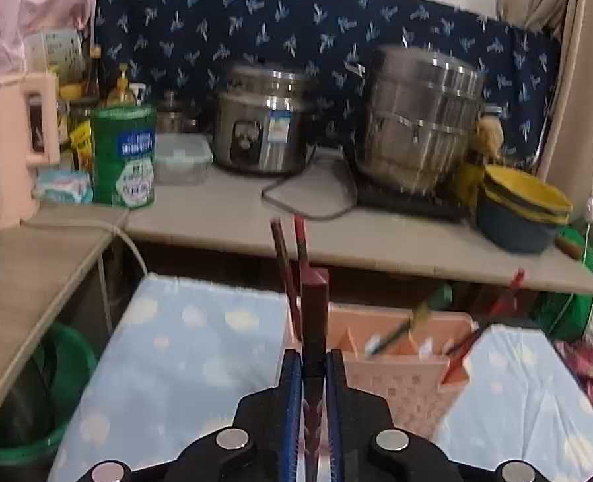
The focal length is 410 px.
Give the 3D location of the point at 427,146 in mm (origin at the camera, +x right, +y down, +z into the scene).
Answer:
(282, -207, 832)

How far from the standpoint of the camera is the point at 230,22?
103.7 centimetres

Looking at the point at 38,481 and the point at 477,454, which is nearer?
the point at 477,454

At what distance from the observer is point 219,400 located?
16.11 inches

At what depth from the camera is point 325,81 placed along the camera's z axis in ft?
3.701

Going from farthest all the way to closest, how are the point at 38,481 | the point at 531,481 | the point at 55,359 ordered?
the point at 55,359, the point at 38,481, the point at 531,481

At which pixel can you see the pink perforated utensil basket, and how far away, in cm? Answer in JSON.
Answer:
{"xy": [411, 387], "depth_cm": 33.6}

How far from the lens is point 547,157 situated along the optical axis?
1.066m

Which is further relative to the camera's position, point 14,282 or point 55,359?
point 55,359

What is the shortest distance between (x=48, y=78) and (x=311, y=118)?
62.0 centimetres

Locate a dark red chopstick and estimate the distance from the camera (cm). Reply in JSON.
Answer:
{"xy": [312, 328], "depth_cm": 11.7}

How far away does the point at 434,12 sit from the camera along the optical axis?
1.005 metres

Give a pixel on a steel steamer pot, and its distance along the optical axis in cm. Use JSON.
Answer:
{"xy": [421, 117], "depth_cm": 80.8}

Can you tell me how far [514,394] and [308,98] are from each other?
779 mm

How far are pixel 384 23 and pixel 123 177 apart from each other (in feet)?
2.725

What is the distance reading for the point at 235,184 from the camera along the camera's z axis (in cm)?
92.1

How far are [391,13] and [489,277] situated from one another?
0.785 metres

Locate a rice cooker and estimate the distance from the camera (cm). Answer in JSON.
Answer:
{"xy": [263, 130], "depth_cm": 89.8}

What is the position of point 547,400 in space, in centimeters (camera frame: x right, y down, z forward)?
(35.9, 22.7, 47.0)

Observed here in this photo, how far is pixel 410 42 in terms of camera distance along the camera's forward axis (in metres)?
1.053

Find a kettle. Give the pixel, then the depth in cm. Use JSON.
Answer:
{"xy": [4, 156], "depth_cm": 51.2}

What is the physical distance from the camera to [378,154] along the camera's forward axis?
0.887 m
